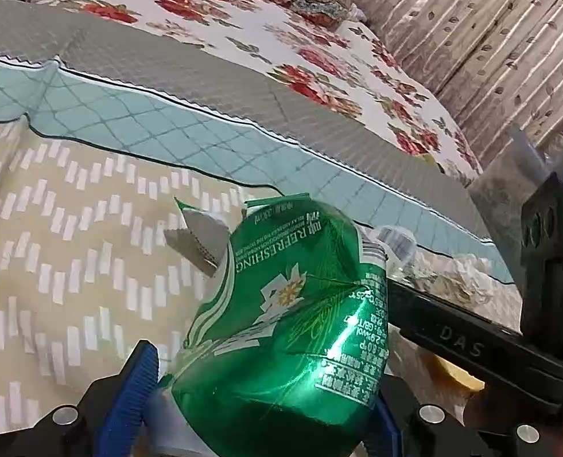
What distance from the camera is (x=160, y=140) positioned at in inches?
8.96

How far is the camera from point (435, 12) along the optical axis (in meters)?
1.330

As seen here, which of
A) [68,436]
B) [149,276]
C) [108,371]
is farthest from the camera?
[149,276]

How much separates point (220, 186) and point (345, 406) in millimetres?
179

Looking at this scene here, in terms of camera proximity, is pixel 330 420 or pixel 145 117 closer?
pixel 330 420

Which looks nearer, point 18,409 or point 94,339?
point 18,409

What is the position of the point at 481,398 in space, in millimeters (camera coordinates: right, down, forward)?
(106, 84, 145)

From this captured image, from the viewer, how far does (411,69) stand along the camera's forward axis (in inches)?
59.23

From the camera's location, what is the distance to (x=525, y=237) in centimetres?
18.2

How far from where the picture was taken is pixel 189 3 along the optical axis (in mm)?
740

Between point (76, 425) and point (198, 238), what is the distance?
0.132 m

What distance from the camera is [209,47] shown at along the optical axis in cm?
58.6

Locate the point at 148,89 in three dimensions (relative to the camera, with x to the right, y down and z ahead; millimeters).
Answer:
(-107, -117, 261)

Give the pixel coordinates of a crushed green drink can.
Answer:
(287, 334)

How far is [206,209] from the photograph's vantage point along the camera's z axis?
211 mm

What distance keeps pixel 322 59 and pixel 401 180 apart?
650mm

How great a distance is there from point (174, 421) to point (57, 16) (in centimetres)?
40.5

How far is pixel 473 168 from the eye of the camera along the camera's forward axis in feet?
3.844
